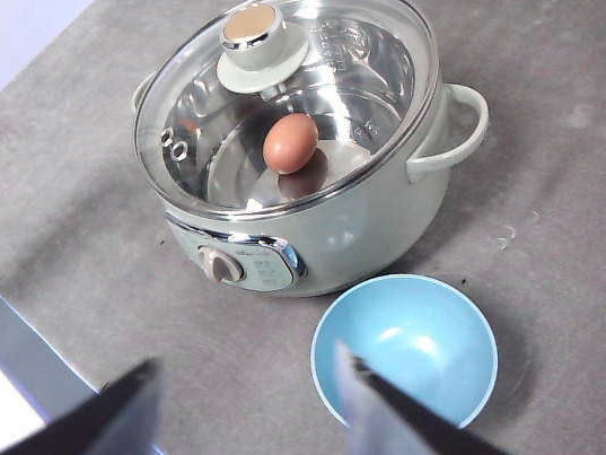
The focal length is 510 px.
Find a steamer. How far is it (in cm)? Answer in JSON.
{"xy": [358, 225], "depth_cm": 34.5}
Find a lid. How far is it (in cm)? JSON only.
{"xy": [358, 69], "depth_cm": 42.2}
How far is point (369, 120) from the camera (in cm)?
45.1
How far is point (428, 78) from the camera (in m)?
0.336
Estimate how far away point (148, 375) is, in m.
0.115
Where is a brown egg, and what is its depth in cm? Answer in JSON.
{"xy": [290, 141], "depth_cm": 42.6}
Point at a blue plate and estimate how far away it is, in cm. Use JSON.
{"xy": [405, 350], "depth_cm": 38.7}
